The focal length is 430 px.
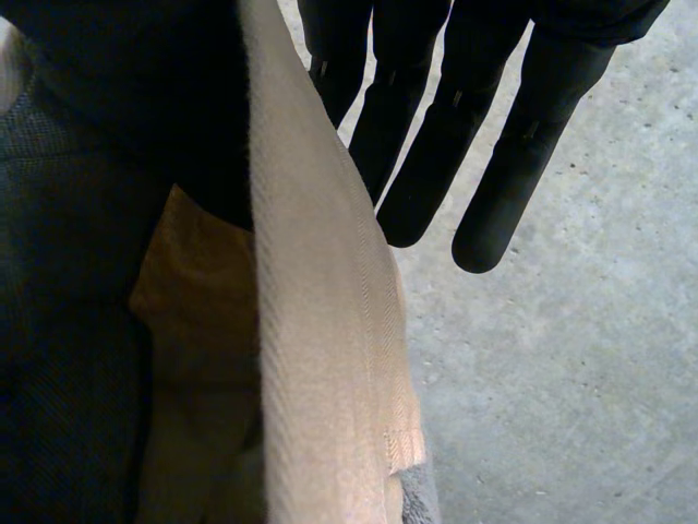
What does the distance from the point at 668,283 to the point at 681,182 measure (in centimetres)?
15.1

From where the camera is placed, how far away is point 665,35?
0.558m

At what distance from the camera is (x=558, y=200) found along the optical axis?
0.627 metres

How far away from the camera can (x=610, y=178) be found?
0.612 metres

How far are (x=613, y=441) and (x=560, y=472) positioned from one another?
10.6cm

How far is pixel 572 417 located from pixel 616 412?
0.072 m

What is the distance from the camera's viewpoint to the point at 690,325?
2.168 feet

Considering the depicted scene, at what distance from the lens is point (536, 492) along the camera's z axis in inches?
30.42

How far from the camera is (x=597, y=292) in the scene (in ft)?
2.164

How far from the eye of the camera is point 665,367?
2.242 feet

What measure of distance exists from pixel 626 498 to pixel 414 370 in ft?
1.486

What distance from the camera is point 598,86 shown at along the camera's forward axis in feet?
1.900

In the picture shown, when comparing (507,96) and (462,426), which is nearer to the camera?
(507,96)

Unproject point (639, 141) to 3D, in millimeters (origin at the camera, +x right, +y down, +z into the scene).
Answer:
(411, -163, 594)

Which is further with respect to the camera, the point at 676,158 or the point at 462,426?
the point at 462,426

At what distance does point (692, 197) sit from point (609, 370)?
291mm

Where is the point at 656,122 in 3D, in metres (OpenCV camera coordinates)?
(0.428, -0.187, 0.586)

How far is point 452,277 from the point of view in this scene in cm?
67.4

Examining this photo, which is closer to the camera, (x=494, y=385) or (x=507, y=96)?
(x=507, y=96)

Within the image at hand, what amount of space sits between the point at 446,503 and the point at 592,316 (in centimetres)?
43.6

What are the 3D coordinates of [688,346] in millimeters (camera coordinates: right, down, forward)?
(541, 139, 671)
